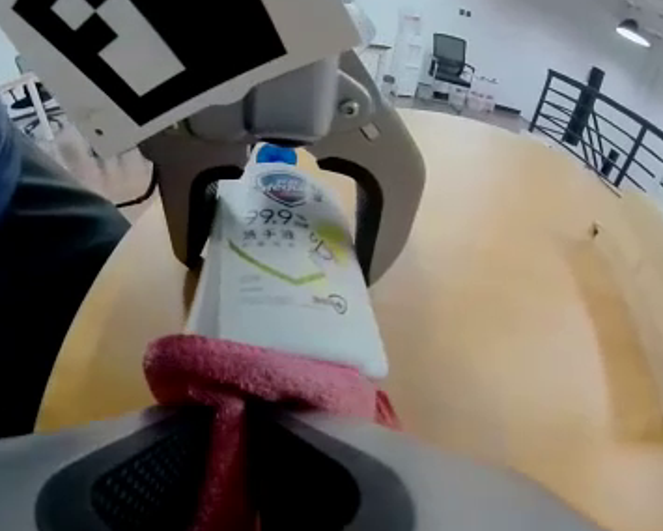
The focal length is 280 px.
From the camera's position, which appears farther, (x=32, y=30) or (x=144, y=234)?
(x=144, y=234)

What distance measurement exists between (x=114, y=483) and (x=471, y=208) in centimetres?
38.5

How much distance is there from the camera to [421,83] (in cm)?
368.4

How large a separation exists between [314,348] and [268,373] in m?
0.022

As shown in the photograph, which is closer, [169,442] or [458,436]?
[169,442]

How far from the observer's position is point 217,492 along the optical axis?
0.244 ft

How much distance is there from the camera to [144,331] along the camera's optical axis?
0.147 meters

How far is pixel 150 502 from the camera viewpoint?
0.055 metres

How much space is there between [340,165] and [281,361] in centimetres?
8.4

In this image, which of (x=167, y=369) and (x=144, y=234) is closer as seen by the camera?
(x=167, y=369)

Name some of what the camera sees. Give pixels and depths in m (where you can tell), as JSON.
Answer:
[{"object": "red-pink cloth", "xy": [268, 378], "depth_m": 0.100}, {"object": "bottle", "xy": [288, 279]}]

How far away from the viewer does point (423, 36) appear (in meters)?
3.258

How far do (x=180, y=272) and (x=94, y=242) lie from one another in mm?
79

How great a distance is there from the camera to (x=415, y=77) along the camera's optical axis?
11.890ft

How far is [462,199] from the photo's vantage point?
0.350 metres

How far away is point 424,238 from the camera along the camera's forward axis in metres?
0.279

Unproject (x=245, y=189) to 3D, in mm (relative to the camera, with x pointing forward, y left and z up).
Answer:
(155, 48, 45)

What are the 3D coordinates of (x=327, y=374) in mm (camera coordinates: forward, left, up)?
(111, 0, -44)
